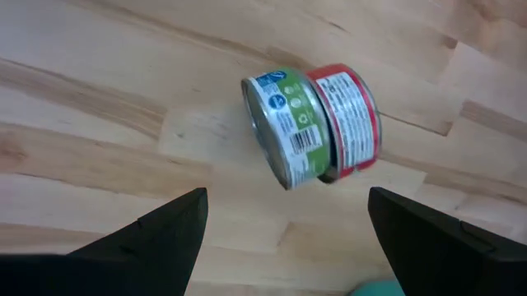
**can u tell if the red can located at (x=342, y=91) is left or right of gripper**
right

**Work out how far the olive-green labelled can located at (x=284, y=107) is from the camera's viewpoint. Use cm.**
15.6

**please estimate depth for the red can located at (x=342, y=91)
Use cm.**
16.8

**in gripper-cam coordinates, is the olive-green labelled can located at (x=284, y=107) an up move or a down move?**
up

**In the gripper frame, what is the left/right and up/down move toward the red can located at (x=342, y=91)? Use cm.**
3.8 to the right, 3.3 up

